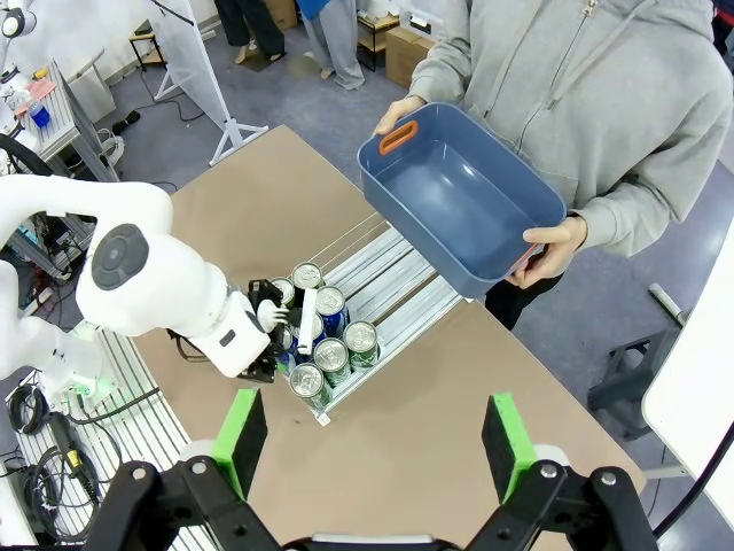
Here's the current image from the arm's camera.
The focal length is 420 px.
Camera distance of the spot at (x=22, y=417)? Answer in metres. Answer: ~0.816 metres
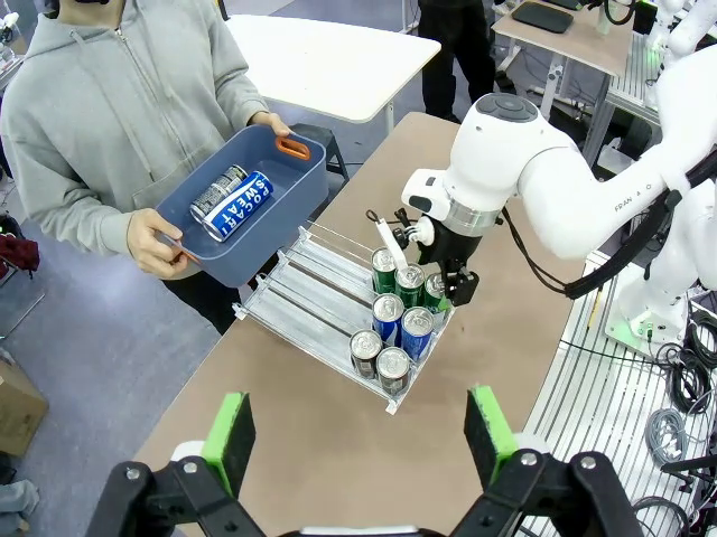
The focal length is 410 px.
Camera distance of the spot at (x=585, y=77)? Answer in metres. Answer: ~2.734 metres
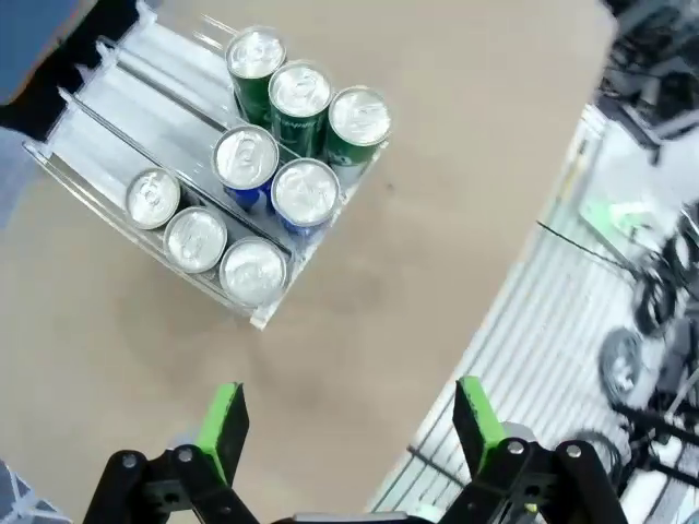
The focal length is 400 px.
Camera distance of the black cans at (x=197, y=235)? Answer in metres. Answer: ~0.293 metres
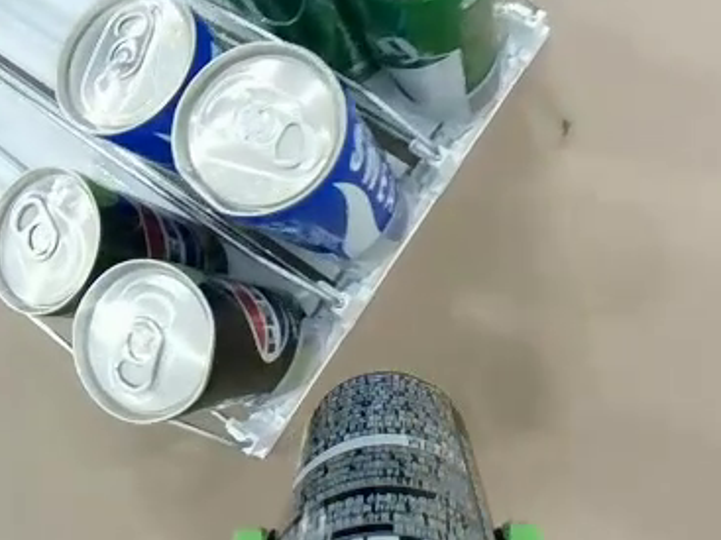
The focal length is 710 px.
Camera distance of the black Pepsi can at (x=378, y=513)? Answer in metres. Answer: ~0.116 metres
